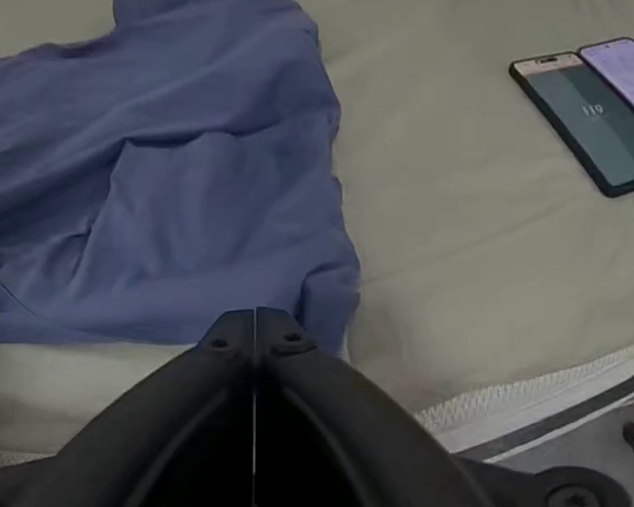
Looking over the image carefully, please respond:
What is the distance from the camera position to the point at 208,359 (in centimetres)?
9.2

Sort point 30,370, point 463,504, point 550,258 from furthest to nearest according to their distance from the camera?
1. point 550,258
2. point 30,370
3. point 463,504

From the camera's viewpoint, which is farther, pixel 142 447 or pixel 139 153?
pixel 139 153

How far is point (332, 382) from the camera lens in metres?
0.087

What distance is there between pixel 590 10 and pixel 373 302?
16.74 inches

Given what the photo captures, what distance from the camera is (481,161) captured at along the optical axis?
0.313 m

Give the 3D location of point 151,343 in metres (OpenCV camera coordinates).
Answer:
(-0.086, 0.052, 0.241)

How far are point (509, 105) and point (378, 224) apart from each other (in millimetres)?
164

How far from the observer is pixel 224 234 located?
0.262m

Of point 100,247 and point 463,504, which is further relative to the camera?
point 100,247

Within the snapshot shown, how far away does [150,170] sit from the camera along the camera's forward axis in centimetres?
28.3

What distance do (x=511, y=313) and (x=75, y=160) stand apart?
28.5 cm

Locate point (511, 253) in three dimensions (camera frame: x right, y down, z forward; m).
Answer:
(0.116, 0.005, 0.268)

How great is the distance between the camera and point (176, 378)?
0.085 meters

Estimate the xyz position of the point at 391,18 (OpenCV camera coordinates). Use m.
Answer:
(0.084, -0.240, 0.441)

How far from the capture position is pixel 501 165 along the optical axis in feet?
1.017

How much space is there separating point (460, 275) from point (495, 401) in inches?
2.98

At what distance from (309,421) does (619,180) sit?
30.3 cm

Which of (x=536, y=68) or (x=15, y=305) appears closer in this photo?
(x=15, y=305)

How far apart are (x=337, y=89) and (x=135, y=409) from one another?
34.5cm

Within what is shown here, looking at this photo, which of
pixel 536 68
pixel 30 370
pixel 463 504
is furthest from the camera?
pixel 536 68

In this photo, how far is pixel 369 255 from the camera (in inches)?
10.90

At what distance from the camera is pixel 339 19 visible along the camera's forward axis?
1.469ft
